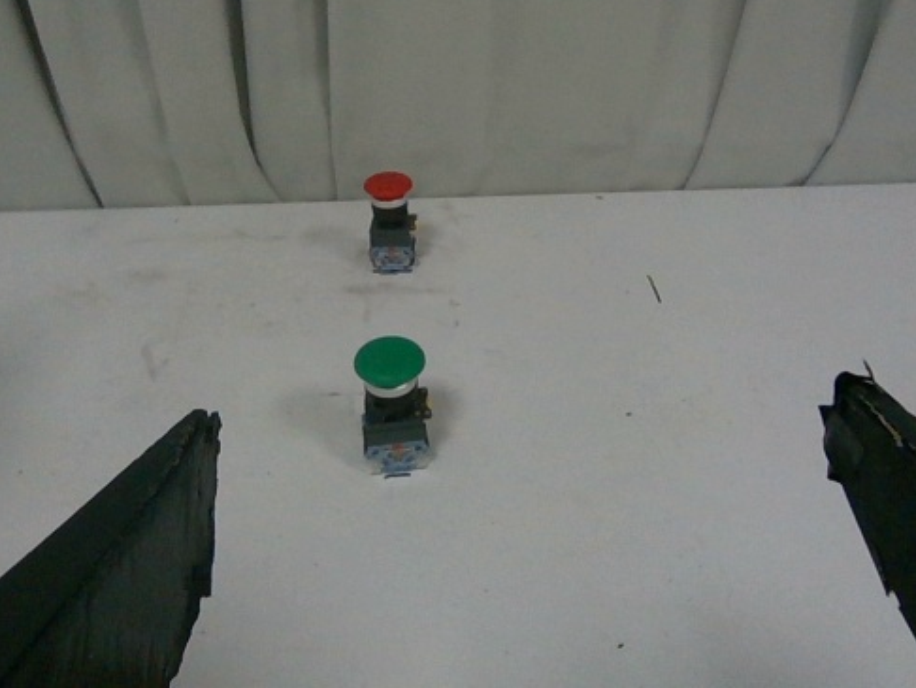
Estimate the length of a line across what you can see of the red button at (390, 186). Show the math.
True size: about 3.6 cm
Edge pixels: (364, 186), (411, 186)
Size in pixels = 411 - 364 = 47 px
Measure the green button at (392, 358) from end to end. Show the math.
True size: about 3.3 cm
Edge pixels: (368, 383), (410, 341)
Size in pixels = sqrt((410 - 368)^2 + (383 - 341)^2) = 59 px
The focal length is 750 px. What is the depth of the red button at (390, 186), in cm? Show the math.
Depth = focal length * true size / size in pixels = 750 * 3.6 / 47 = 57.4 cm
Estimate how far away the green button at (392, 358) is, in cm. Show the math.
Depth = focal length * true size / size in pixels = 750 * 3.3 / 59 = 41.9 cm
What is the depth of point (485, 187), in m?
0.702
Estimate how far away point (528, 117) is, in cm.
65.7
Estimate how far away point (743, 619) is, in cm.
34.8
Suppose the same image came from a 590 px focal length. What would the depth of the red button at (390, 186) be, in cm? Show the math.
Depth = focal length * true size / size in pixels = 590 * 3.6 / 47 = 45.2 cm
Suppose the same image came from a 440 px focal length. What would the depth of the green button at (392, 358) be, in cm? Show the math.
Depth = focal length * true size / size in pixels = 440 * 3.3 / 59 = 24.6 cm
